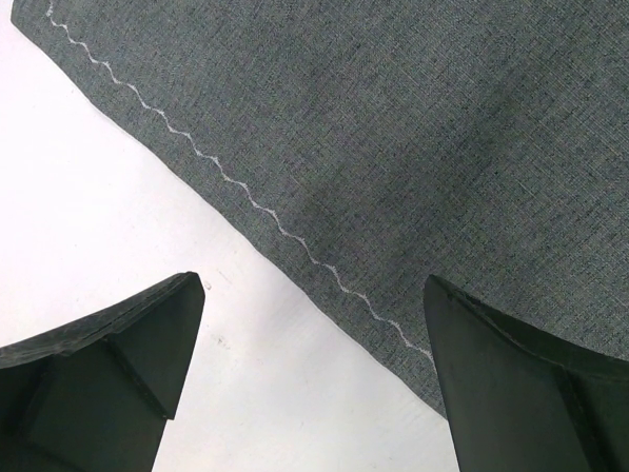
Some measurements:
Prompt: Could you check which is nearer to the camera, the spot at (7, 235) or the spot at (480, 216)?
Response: spot at (480, 216)

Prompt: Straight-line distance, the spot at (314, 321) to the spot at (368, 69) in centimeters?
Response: 13.7

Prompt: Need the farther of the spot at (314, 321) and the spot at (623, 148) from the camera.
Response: spot at (314, 321)

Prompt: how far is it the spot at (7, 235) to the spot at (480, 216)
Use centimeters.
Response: 30.9

